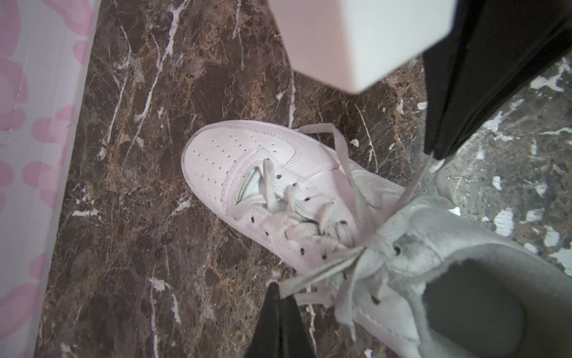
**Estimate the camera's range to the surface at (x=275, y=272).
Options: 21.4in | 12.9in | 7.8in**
7.8in

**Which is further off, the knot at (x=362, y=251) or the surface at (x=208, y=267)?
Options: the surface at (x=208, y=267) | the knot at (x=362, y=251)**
the surface at (x=208, y=267)

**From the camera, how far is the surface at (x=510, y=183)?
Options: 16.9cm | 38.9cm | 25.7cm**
16.9cm

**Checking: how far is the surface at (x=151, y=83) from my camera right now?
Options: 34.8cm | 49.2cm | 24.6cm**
24.6cm

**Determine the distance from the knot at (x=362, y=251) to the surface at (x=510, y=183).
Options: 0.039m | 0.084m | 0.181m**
0.181m

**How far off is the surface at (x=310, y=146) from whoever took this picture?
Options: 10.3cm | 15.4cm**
15.4cm

